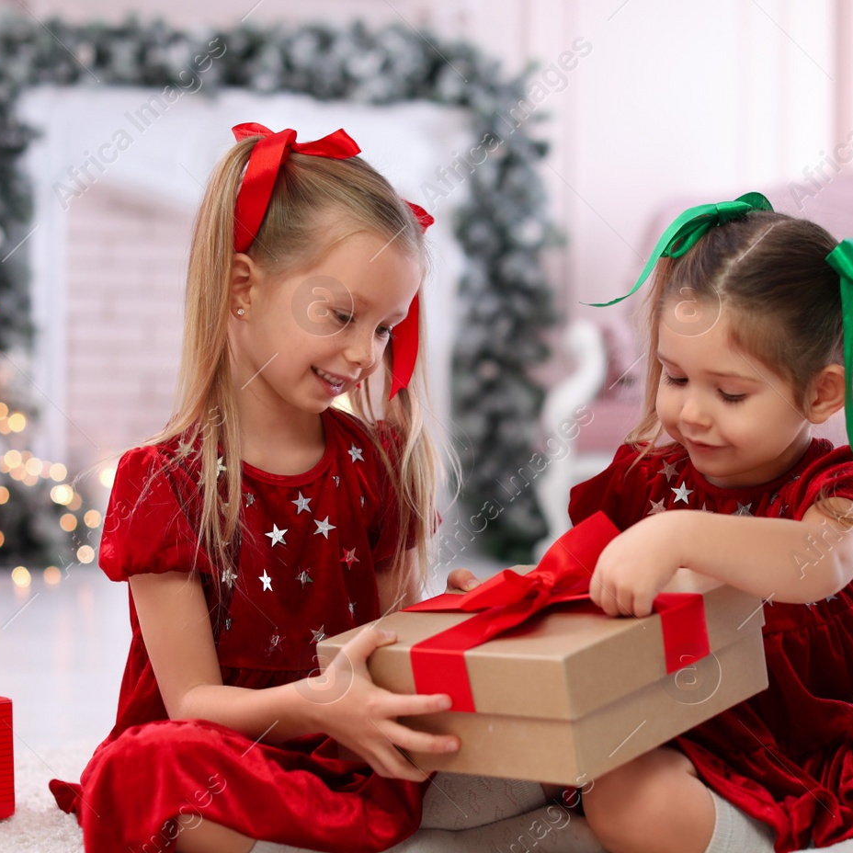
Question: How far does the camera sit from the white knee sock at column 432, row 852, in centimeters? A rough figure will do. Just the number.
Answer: 149

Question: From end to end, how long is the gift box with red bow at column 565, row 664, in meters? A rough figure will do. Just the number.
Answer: 0.31

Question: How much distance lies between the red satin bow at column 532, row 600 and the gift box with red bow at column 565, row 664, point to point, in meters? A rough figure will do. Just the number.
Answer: 0.12

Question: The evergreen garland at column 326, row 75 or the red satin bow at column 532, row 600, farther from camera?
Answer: evergreen garland

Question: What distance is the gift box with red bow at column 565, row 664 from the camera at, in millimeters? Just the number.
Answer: 1291

